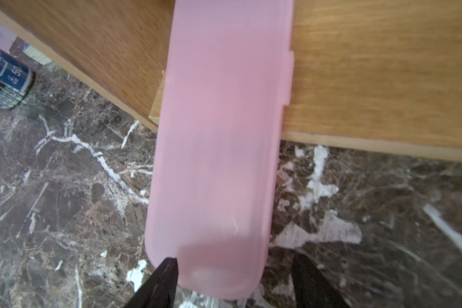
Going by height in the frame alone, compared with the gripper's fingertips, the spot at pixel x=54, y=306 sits lower.
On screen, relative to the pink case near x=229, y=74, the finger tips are lower.
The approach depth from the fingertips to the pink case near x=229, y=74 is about 5.3 cm.
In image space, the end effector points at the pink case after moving up.
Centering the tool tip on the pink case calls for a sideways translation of 0.2 cm to the left.
